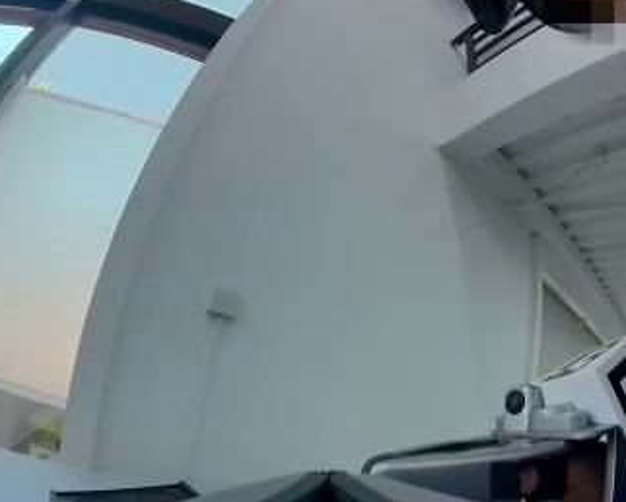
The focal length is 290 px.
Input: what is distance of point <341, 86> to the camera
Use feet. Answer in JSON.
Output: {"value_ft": 4.5}
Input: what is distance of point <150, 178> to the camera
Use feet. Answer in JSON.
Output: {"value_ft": 2.9}
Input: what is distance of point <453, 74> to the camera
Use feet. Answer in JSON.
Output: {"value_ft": 6.5}
